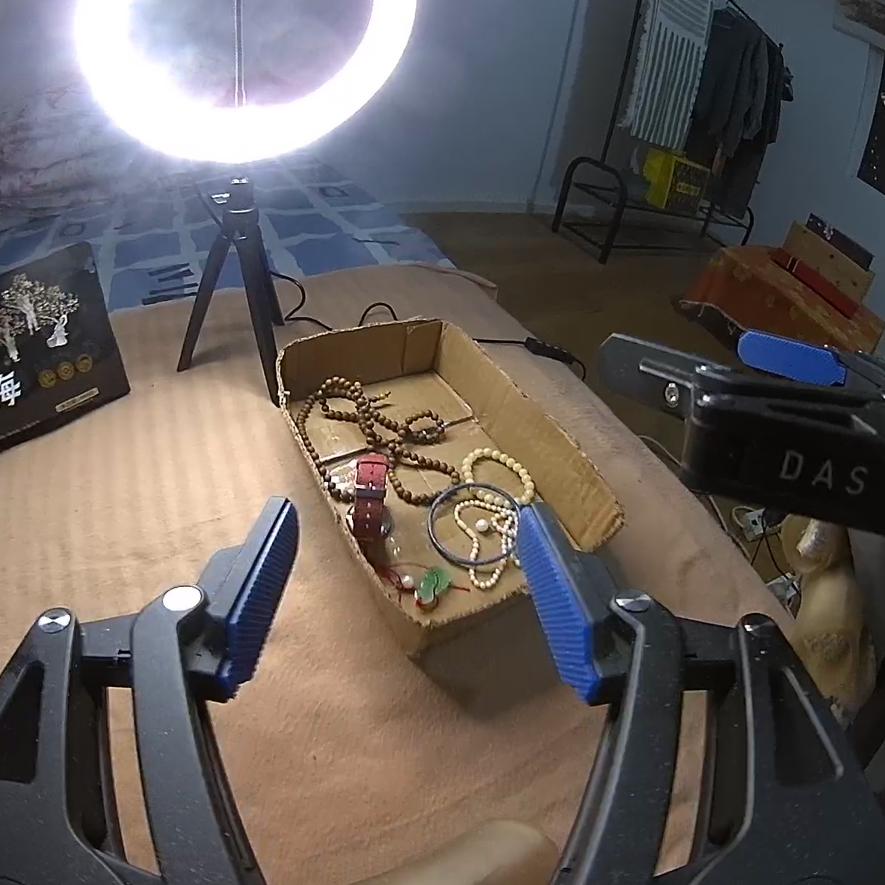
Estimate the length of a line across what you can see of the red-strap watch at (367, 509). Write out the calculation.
True span ~ 5.9 cm
Opposite edges: (366, 544), (369, 454)
Span in pixels = sqrt((369 - 366)**2 + (544 - 454)**2) = 90 px
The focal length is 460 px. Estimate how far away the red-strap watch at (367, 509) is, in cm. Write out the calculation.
Distance from the camera = focal length * true span / span in pixels = 460 * 5.9 / 90 = 30.2 cm
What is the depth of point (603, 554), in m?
0.325
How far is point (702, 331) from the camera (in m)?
1.405
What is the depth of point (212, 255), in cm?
37.6
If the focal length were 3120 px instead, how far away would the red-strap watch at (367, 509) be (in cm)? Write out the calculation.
Distance from the camera = focal length * true span / span in pixels = 3120 * 5.9 / 90 = 204.5 cm
